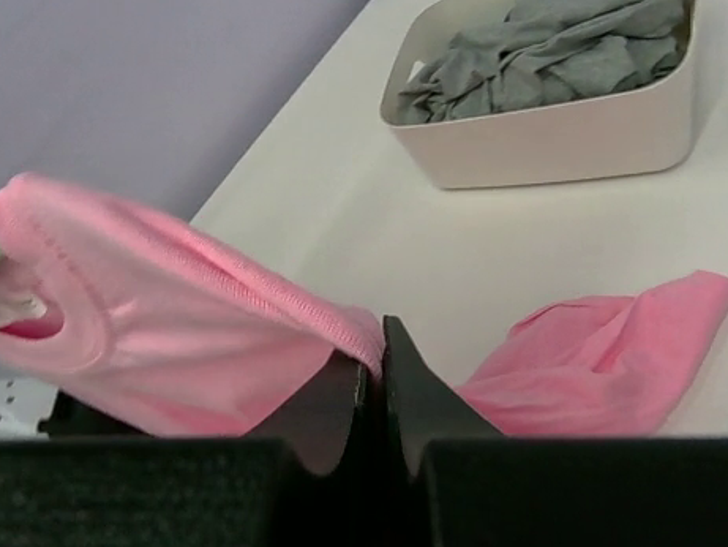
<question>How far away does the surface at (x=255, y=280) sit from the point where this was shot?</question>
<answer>Approximately 12.9 centimetres</answer>
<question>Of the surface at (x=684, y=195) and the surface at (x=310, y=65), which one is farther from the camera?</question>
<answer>The surface at (x=310, y=65)</answer>
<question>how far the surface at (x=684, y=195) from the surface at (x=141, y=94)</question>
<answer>Approximately 68.0 centimetres</answer>
